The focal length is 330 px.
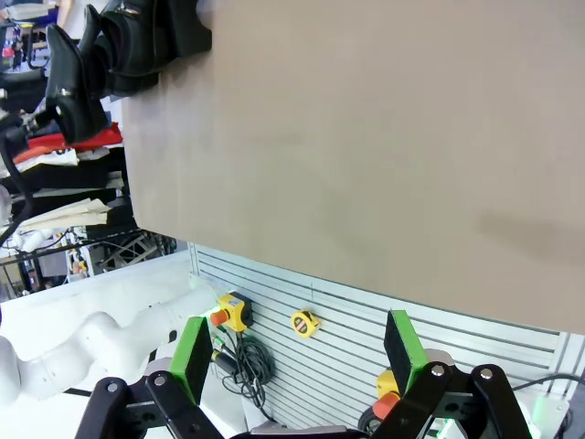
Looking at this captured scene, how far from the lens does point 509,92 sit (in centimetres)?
23.9

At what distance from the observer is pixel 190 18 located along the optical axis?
475 mm

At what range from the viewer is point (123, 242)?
141.66 inches

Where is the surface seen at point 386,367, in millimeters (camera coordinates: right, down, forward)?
(179, 271, 579)

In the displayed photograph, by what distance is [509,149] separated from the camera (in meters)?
0.25

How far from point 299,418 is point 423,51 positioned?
0.90 meters

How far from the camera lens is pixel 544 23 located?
19.2 cm

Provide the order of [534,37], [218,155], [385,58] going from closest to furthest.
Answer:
[534,37] < [385,58] < [218,155]

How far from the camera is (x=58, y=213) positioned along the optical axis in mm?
1485

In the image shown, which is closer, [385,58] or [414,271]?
[385,58]

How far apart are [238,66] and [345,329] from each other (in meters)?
0.52

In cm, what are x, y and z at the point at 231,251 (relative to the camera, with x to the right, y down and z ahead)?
(-11.3, 4.7, 60.4)

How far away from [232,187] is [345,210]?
0.765ft

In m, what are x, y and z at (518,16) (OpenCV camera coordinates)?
(0.207, -0.191, 0.207)

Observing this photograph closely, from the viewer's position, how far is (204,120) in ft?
1.89

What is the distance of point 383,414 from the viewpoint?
0.47 m

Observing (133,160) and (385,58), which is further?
(133,160)

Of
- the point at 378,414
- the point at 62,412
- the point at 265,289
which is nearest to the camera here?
the point at 378,414

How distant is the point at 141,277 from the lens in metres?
1.85

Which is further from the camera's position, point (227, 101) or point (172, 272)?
point (172, 272)

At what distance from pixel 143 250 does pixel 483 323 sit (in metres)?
3.89

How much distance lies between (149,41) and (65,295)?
5.207 feet

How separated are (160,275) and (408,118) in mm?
1934
